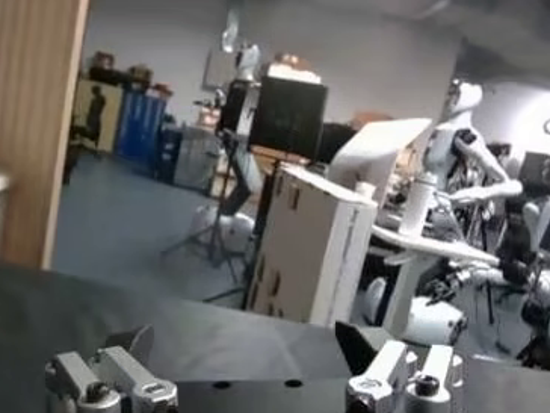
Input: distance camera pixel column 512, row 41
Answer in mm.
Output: approx. 6577 mm
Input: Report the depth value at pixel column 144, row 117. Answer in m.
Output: approx. 6.784 m
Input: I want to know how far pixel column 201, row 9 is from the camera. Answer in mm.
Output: approx. 6672 mm
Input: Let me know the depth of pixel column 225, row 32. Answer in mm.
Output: approx. 6686 mm
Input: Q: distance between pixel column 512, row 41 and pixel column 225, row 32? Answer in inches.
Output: approx. 144.3 in
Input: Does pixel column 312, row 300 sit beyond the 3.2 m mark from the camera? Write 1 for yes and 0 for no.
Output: 0
